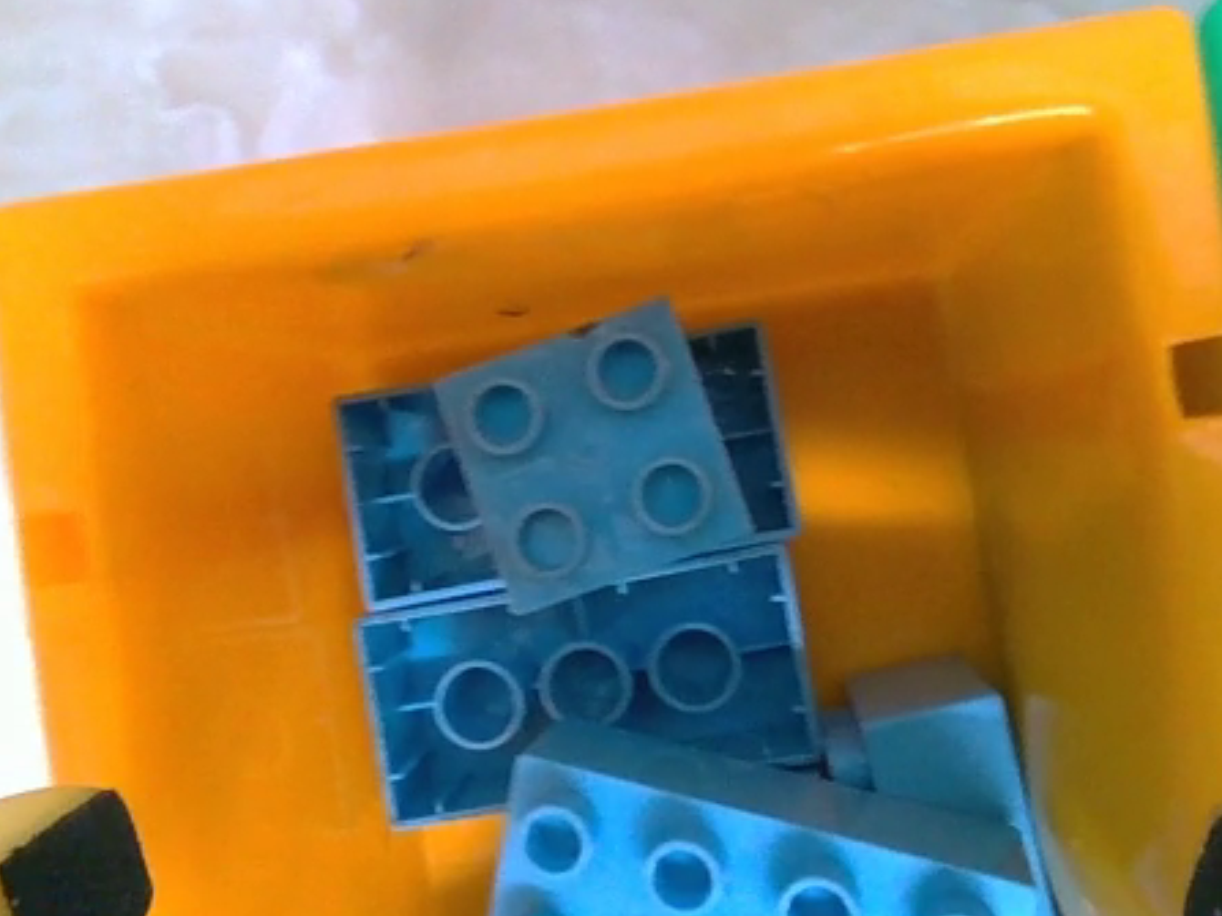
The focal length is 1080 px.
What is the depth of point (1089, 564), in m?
0.123
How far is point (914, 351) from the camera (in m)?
0.173
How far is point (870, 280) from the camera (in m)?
0.167
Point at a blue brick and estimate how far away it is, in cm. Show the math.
Position in the image: (684, 654)
Endpoints: (375, 725), (801, 653)
Apparent size = sqrt((801 - 375)^2 + (725 - 653)^2) = 432 px
Physical size: about 5.8 cm
Depth = focal length * physical size / apparent size = 1080 * 5.8 / 432 = 14.5 cm
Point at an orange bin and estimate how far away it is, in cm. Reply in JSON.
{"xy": [971, 236], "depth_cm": 14.3}
